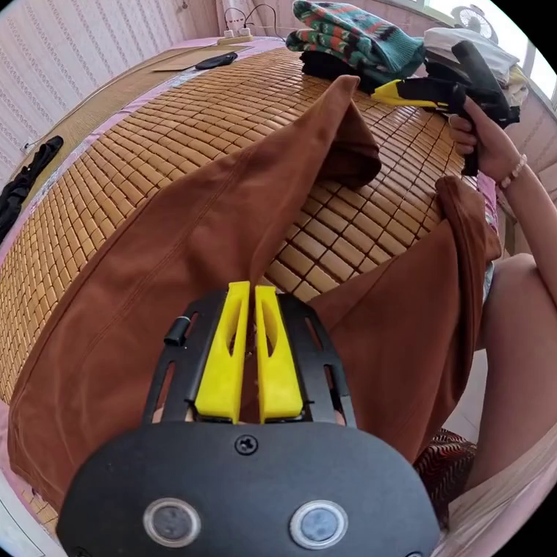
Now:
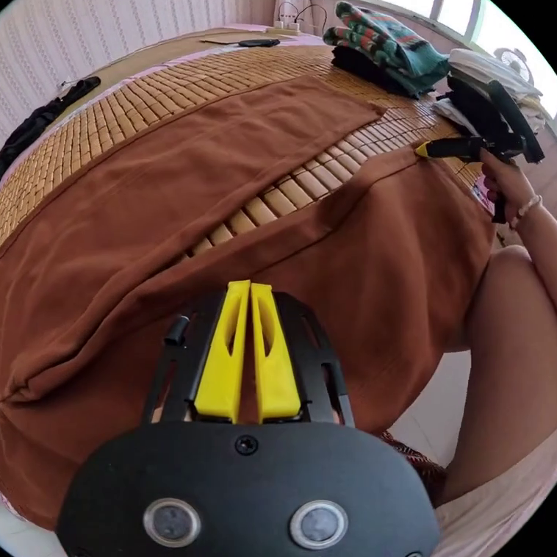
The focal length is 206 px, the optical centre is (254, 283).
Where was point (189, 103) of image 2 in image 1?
[172, 168]
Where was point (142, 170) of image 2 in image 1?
[153, 279]
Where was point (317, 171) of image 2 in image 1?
[339, 248]
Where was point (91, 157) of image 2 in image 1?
[86, 257]
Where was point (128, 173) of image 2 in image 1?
[137, 282]
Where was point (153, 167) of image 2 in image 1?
[164, 273]
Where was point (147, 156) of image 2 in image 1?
[150, 256]
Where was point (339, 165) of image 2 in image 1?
[358, 232]
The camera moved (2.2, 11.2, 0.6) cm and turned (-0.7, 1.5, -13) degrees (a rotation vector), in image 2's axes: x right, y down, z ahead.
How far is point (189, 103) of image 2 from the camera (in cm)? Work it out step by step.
In image 1: (172, 168)
Lens distortion: too large to triangulate
Depth by eye ≈ 28.6 cm
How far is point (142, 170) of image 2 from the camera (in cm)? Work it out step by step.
In image 1: (153, 279)
Lens distortion: too large to triangulate
Depth by eye ≈ 22.7 cm
